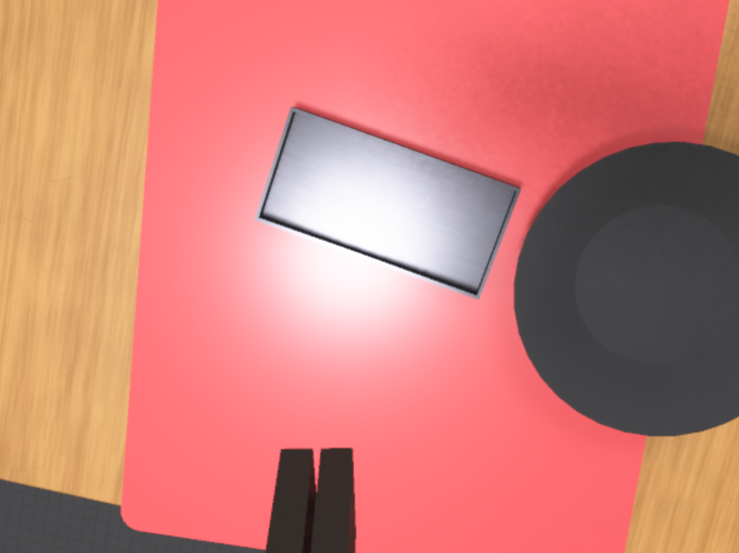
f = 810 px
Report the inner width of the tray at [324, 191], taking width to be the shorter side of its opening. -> 6 cm
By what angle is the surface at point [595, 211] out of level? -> 29°
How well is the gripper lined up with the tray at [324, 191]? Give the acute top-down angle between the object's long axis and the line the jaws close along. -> 19°
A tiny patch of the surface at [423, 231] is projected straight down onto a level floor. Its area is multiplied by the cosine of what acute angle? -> 0°
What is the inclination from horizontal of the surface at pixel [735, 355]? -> 30°
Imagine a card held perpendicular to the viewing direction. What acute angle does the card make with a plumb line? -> 76°
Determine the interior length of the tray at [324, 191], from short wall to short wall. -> 12 cm
